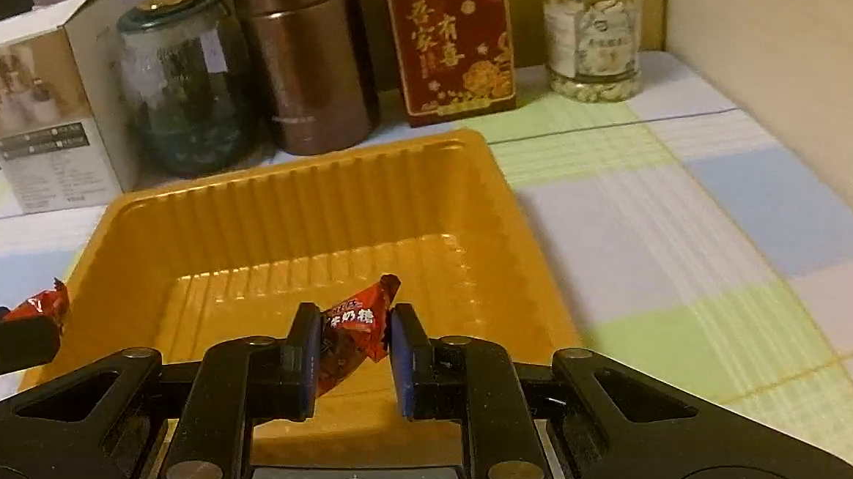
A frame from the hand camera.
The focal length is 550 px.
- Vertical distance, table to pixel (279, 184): 2 inches.
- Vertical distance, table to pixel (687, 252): 0 inches.
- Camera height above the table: 10 inches.
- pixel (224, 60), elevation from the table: 4 inches.
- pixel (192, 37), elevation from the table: 5 inches.
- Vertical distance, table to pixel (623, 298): 0 inches.
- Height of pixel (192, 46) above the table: 5 inches.
